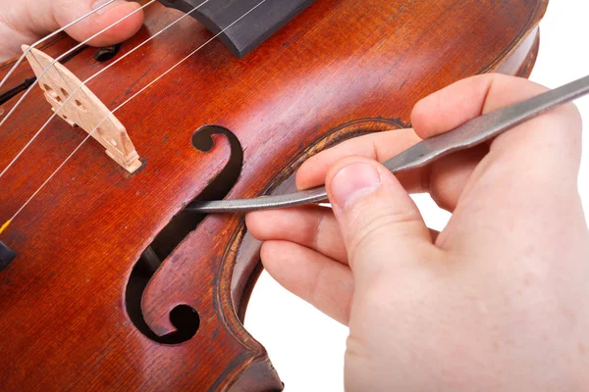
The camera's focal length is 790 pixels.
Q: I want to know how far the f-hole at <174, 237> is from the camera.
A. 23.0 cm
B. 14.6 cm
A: A.
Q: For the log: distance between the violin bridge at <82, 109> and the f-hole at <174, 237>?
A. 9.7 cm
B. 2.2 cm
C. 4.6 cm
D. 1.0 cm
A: C.
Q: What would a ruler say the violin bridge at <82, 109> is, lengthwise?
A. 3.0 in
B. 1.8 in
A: B.
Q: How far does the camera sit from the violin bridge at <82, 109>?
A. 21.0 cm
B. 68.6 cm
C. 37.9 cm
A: A.
